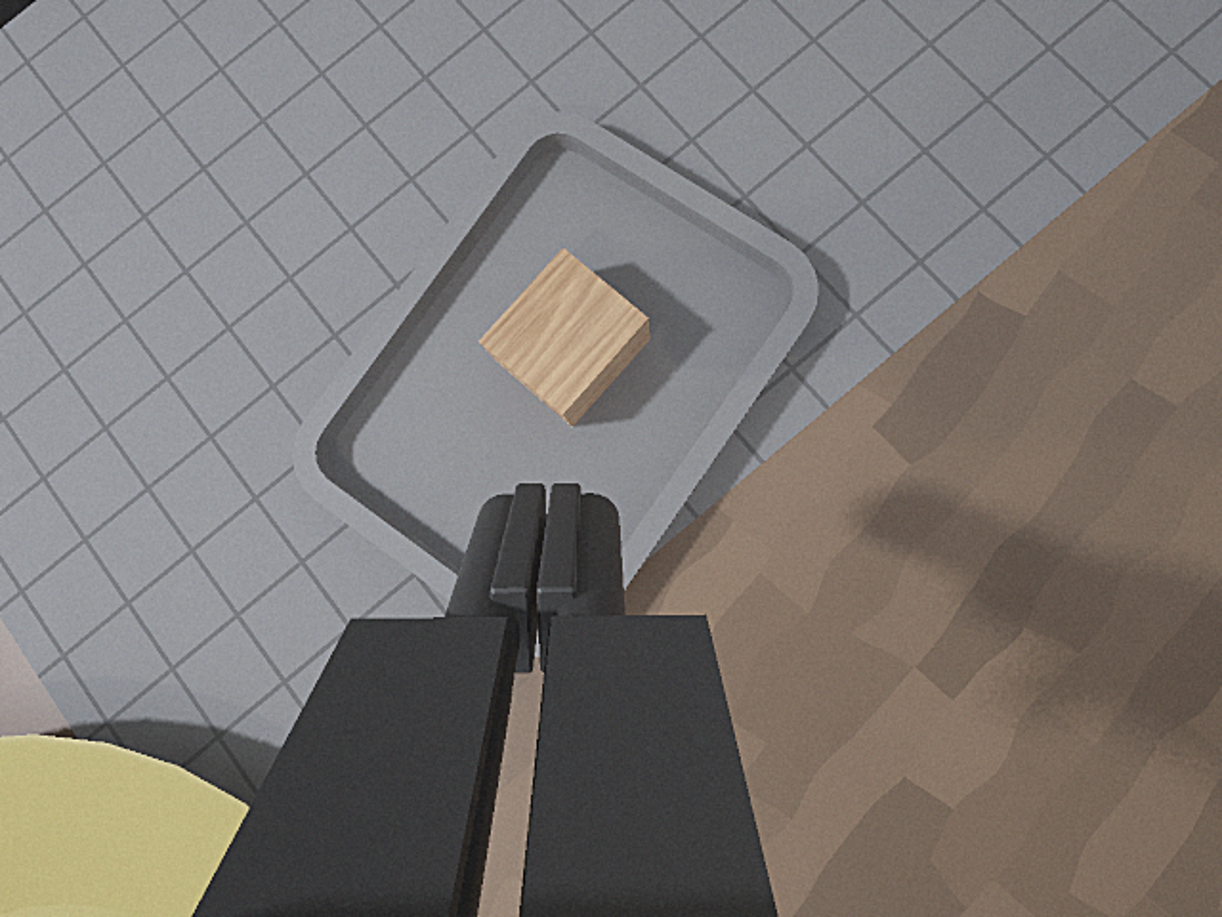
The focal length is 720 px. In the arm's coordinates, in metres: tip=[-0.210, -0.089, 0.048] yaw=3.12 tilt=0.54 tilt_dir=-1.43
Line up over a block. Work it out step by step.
Block: at (568, 337)
Where the gripper would land: (594, 531)
Offset right in the image ≈ -0.005 m
Offset up in the image ≈ 0.058 m
Image right, in the arm's axes = (cos(yaw), sin(yaw)) = (cos(3.12), sin(3.12)) = (-1.000, 0.022)
Image up, in the arm's axes = (-sin(yaw), cos(yaw)) = (-0.022, -1.000)
Move = offset right × image right + offset up × image up = -0.005 × (-1.000, 0.022) + 0.058 × (-0.022, -1.000) = (0.004, -0.058) m
New position = tip + move = (-0.210, -0.089) + (0.004, -0.058) = (-0.206, -0.147) m
Length of the move = √(0.004² + (-0.058)²) = 0.058 m
Already lined up (within 0.02 m)? 0.058 ≥ 0.02, so no
